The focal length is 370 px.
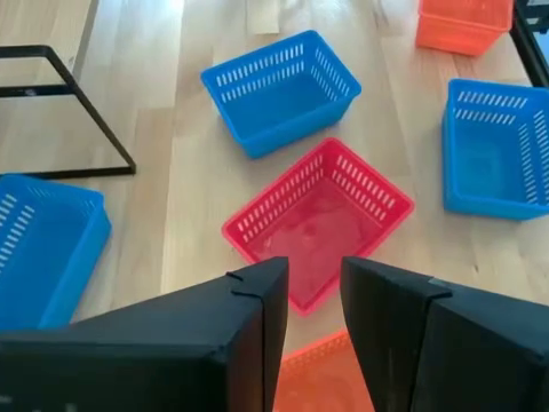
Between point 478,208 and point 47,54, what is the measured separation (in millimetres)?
418

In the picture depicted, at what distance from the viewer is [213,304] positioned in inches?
2.53

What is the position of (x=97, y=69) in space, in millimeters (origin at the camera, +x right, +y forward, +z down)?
(-245, 517, -190)

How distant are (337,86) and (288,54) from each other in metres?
0.077

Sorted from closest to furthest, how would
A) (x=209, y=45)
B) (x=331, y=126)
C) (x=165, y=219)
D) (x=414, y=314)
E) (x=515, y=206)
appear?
1. (x=414, y=314)
2. (x=515, y=206)
3. (x=165, y=219)
4. (x=331, y=126)
5. (x=209, y=45)

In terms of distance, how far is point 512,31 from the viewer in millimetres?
546

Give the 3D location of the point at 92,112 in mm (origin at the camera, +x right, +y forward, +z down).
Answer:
(-166, 339, -85)

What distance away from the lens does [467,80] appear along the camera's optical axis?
1.379 ft

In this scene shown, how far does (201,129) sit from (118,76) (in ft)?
0.505

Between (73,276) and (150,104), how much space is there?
24.4 cm

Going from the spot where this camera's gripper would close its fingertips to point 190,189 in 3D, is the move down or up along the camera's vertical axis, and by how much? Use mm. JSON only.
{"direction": "up", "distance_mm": 39}

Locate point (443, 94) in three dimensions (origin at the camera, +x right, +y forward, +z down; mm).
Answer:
(224, 485, -148)

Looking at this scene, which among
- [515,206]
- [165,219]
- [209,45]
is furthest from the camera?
[209,45]

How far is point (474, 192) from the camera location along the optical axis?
41.8 cm

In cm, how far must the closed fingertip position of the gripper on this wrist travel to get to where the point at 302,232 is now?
29.5

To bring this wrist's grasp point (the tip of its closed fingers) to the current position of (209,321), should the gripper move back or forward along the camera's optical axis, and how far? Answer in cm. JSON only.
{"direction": "back", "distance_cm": 5.4}

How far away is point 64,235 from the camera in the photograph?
406 millimetres

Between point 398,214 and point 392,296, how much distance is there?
31.6 cm

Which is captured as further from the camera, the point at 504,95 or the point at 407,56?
the point at 407,56

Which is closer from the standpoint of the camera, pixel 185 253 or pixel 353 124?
pixel 185 253

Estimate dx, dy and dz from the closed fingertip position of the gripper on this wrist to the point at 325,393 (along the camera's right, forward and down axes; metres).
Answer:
(0.034, 0.224, 0.150)

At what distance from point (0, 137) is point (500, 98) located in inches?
24.14

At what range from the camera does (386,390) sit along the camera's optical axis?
0.234 feet

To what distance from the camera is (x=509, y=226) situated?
40.5 centimetres

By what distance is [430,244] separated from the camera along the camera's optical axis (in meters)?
0.397

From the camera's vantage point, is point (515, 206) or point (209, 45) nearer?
point (515, 206)

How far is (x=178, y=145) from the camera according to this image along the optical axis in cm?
45.9
